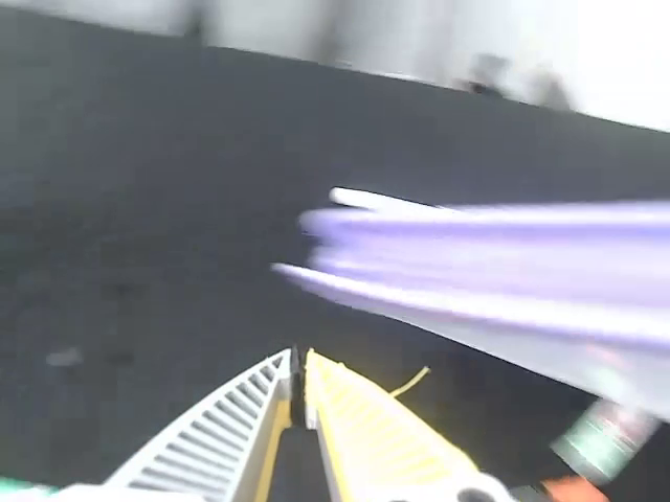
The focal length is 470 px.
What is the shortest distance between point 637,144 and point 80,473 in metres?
0.50

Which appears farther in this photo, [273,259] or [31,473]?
[273,259]

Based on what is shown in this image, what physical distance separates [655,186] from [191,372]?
408mm

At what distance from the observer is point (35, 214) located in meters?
0.28

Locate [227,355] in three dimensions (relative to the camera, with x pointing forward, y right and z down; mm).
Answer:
(252, -51, 58)

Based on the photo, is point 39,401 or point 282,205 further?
point 282,205

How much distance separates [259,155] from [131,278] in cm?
12.9

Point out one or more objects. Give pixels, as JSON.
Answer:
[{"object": "pouch", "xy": [471, 283]}]

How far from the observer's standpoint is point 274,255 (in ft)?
0.97

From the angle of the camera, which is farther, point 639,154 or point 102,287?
point 639,154

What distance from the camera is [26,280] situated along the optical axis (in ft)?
0.83

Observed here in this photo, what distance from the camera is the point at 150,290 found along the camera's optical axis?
264 millimetres

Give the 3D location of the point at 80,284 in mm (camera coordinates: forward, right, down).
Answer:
(258, -131, 21)

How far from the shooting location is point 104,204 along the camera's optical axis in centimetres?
28.9

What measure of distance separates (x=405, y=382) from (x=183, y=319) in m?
0.13

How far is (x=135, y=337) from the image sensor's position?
24.9 centimetres

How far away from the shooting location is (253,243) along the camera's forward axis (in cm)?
29.8

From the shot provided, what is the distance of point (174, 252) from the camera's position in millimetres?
281
